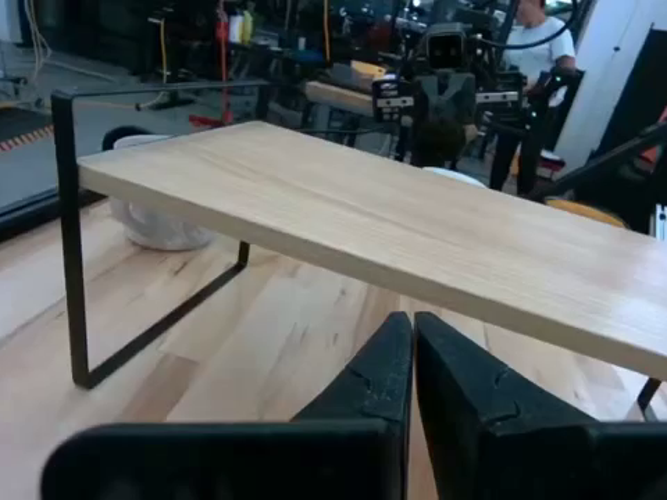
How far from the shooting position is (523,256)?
0.815 ft

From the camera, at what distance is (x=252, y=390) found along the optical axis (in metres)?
0.324

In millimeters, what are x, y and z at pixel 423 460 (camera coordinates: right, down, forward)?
(61, 142, 298)

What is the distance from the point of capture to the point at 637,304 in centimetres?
21.7

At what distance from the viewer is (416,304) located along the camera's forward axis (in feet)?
1.571

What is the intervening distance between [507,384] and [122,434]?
5.3 cm

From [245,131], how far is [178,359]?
18.6 centimetres

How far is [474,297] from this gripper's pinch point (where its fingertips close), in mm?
97

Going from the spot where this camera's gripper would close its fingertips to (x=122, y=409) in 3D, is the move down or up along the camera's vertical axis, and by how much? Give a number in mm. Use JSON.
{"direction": "down", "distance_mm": 79}

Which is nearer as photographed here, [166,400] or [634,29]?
[166,400]

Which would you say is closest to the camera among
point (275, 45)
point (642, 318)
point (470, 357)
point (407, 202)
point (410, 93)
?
point (470, 357)

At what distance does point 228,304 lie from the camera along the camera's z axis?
1.357 feet

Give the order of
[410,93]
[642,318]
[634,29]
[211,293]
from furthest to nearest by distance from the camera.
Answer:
[634,29] → [410,93] → [211,293] → [642,318]

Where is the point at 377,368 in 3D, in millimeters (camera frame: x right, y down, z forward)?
(7, 19, 73)

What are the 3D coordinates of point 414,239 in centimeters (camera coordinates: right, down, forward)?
(4.4, -0.6, 23.8)

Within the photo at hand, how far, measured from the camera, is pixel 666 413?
1.261 ft

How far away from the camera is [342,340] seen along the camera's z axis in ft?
1.298

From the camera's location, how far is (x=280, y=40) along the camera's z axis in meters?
4.854

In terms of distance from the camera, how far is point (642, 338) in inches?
7.30

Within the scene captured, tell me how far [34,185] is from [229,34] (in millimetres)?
2921

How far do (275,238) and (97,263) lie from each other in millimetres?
289

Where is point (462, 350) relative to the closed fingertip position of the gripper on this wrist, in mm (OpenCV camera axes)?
(4, -2, -29)

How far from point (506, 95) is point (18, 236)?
1.805 feet

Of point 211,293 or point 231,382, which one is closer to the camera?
point 231,382

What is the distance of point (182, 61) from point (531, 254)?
558.9 cm

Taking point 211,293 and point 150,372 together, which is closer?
point 150,372

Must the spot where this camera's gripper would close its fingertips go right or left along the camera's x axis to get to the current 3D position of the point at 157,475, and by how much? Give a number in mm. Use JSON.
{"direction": "left", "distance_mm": 33}
